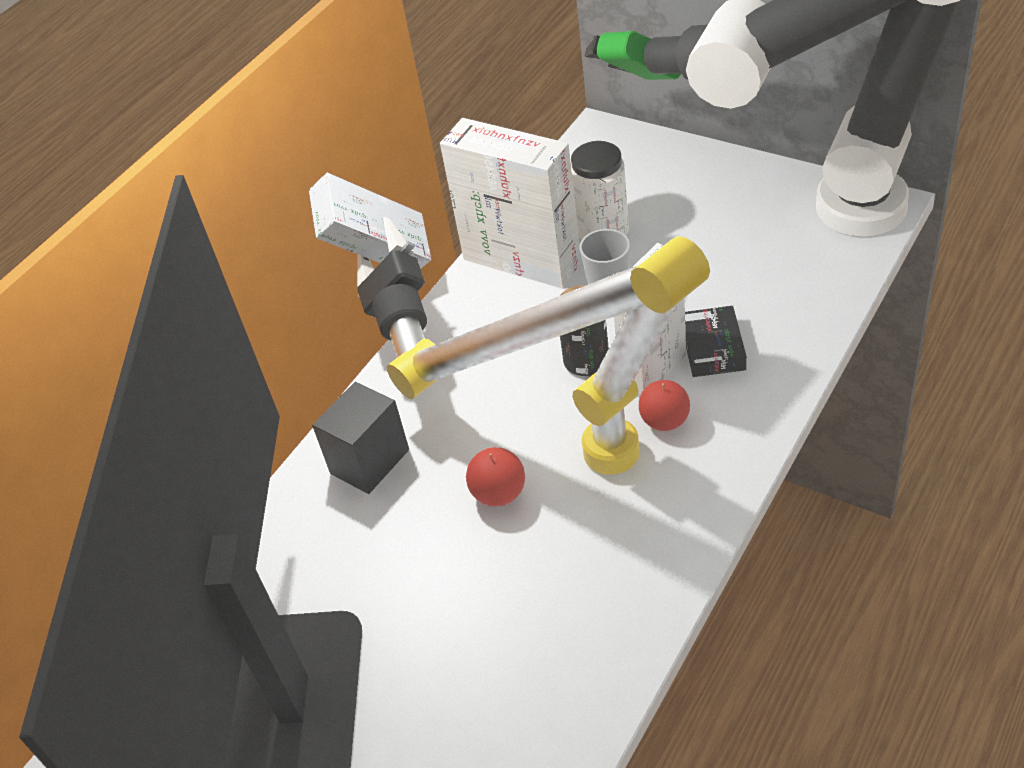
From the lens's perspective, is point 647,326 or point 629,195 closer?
point 647,326

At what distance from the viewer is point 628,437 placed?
4.972 feet

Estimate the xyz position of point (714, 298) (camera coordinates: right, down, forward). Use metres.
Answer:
(0.275, -0.116, 1.705)

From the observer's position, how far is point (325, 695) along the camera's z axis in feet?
4.46

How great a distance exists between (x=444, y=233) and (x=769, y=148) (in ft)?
2.48

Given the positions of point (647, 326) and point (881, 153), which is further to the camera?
point (881, 153)

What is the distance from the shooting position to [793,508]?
243.6 centimetres

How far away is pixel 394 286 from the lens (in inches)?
62.83

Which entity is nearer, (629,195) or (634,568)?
(634,568)

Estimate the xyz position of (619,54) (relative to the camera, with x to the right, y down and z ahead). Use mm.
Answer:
(144, -440, 1676)

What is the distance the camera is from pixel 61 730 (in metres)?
0.85

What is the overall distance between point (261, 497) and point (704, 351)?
23.52 inches

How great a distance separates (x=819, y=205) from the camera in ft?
5.80

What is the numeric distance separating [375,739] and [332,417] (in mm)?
390

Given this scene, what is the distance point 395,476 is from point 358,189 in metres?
0.40

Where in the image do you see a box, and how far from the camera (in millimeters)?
(714, 341), 1614 millimeters

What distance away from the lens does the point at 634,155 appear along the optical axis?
1934 millimetres

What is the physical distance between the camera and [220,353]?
49.44 inches
